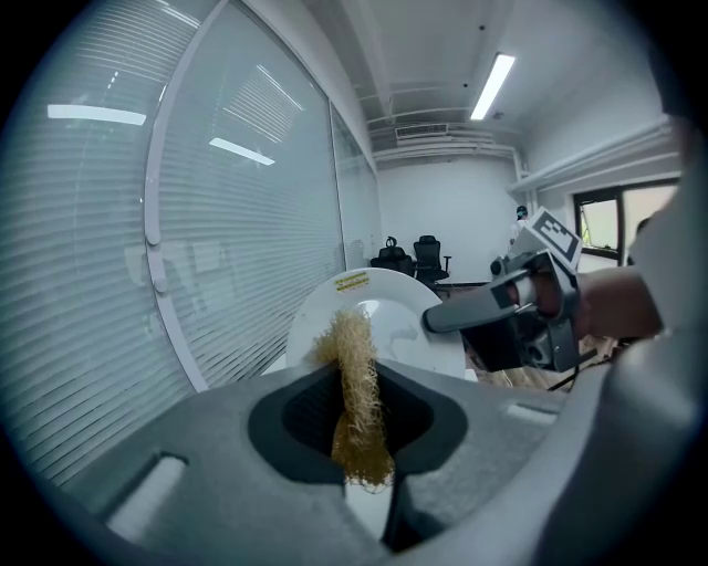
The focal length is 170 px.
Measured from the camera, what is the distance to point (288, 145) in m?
0.614

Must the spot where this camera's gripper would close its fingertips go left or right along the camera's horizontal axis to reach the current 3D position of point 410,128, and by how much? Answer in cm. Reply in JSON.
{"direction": "right", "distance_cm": 92.5}

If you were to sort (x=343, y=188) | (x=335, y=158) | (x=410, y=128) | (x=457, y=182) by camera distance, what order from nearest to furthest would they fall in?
(x=335, y=158), (x=343, y=188), (x=410, y=128), (x=457, y=182)

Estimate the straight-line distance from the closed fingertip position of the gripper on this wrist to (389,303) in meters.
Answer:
0.059

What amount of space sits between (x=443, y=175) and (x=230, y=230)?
145.71 inches

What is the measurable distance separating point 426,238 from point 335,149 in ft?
7.703

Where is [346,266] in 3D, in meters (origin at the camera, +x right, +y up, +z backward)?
(-0.050, 0.095, -1.279)

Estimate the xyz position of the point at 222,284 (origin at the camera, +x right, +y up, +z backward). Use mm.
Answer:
(-357, -15, -392)

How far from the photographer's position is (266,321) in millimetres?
538

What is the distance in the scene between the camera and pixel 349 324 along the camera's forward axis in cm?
9.7

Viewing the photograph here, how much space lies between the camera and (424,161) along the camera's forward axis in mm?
2811

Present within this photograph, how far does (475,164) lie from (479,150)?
0.411 metres

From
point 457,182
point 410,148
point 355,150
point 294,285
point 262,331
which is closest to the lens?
point 262,331

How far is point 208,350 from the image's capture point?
332 millimetres

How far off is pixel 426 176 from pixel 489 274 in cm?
234.6

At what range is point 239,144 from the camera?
391 mm

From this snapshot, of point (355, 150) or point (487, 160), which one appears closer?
point (355, 150)

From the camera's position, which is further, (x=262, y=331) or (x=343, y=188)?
(x=343, y=188)

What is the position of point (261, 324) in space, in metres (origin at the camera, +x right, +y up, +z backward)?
(-0.312, -0.154, -0.518)

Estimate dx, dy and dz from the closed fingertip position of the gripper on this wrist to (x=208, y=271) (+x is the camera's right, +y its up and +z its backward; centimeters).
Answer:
(-38.0, 7.4, -24.2)

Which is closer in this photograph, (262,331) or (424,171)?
(262,331)

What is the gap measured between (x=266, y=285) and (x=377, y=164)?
3.574 m

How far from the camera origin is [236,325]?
424 millimetres

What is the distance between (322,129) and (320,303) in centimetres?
129.8

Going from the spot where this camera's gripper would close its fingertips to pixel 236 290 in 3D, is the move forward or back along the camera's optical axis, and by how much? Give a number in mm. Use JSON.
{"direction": "forward", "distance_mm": 323}

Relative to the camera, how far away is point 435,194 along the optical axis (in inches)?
113.16

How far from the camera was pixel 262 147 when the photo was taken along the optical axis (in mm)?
483
